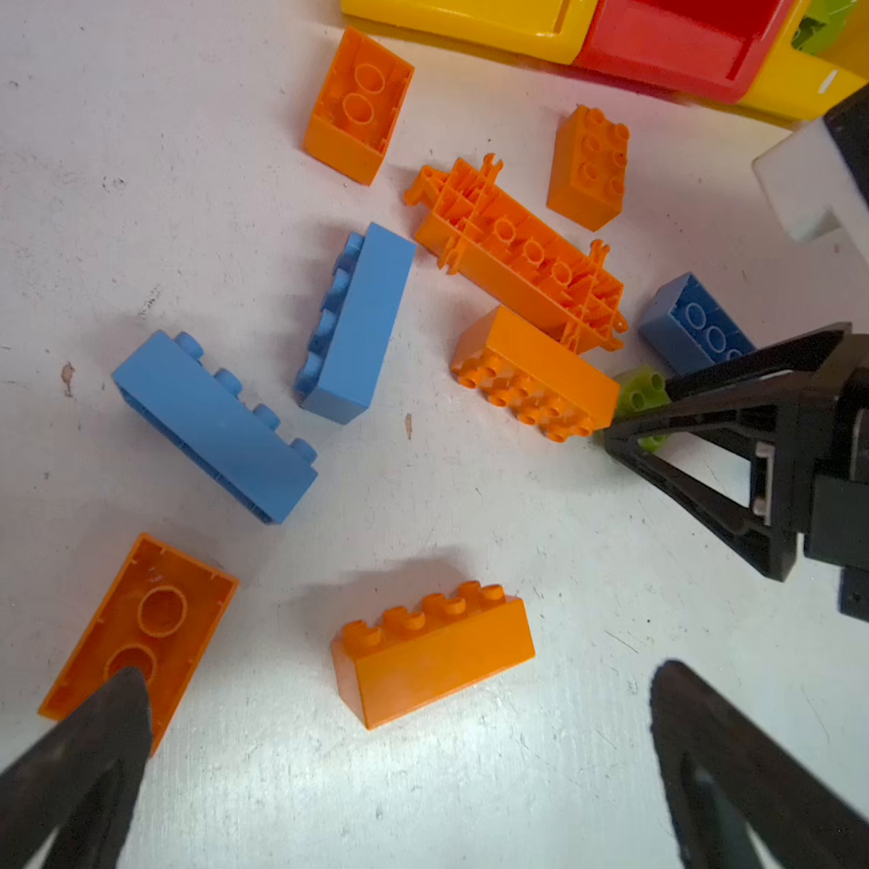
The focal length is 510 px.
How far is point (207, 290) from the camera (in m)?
0.190
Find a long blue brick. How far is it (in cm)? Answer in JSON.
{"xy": [691, 331], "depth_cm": 25.8}
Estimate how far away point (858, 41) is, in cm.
33.1
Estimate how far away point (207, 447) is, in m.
0.151
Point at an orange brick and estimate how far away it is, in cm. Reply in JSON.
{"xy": [406, 661], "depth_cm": 16.0}
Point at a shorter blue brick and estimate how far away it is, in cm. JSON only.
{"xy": [191, 406], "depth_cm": 15.1}
